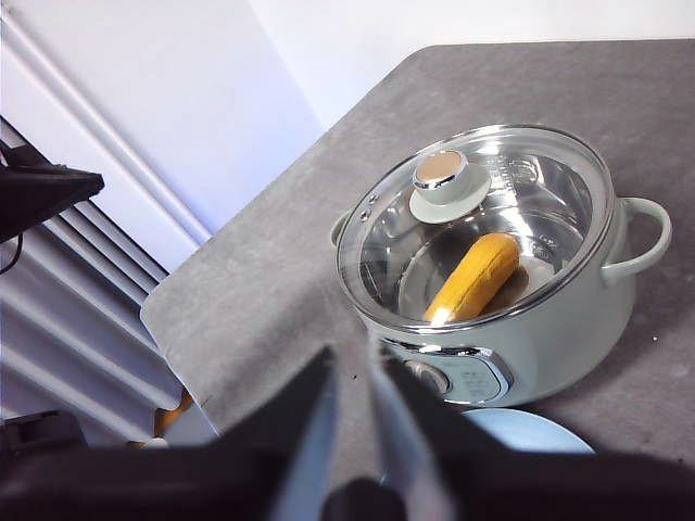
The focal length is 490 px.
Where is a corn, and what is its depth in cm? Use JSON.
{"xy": [491, 259], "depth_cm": 44.0}
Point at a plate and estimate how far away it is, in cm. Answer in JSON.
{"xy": [519, 429], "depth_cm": 40.6}
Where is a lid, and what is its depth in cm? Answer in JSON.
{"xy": [525, 181], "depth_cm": 47.6}
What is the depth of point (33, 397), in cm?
137.6
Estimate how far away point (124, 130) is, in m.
1.317
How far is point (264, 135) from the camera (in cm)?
153.2
